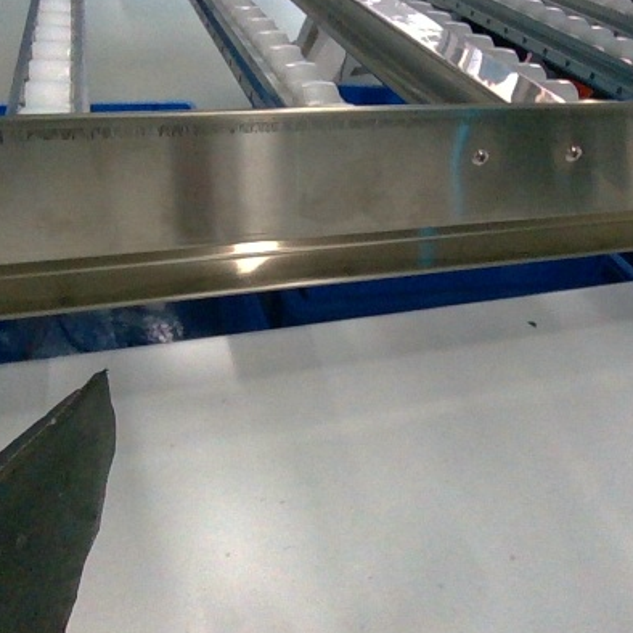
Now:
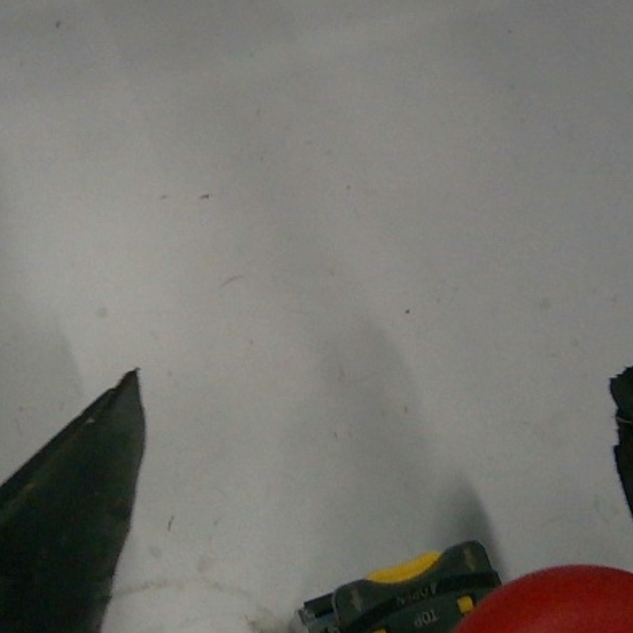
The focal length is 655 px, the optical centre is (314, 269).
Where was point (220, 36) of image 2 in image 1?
[299, 413]
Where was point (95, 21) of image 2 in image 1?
[240, 397]
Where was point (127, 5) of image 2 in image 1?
[256, 390]
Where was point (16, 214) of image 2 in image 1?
[192, 496]
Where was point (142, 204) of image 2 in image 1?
[250, 500]
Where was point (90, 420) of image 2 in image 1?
on the gripper
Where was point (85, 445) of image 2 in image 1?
on the gripper
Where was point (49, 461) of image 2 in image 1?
on the gripper
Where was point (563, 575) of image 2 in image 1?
out of view
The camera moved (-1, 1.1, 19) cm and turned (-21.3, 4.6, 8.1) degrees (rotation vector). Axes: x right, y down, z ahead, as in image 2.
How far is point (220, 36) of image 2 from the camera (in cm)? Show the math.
Match in image 1: (299, 413)
Lens distortion: small
Corrected for the turn = (299, 413) rotated by (21.3, -4.6, -8.1) degrees = (249, 172)
Parallax in y = 172 − 36 = 136 px
Pixels from centre = 172 − 269 = -97 px
Depth = (focal length × move down − pixels from centre × move ahead) / parallax = (655 × 1.1 − (-97) × 19) / 136 = (720.5 − (-1843)) / 136 = 2563.5 / 136 = 18.8 cm
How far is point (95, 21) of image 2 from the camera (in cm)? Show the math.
Match in image 1: (240, 397)
Lens distortion: small
Corrected for the turn = (240, 397) rotated by (21.3, -4.6, -8.1) degrees = (188, 165)
Parallax in y = 165 − 21 = 144 px
Pixels from centre = 165 − 269 = -104 px
Depth = (focal length × move down − pixels from centre × move ahead) / parallax = (655 × 1.1 − (-104) × 19) / 144 = (720.5 − (-1976)) / 144 = 2696.5 / 144 = 18.7 cm
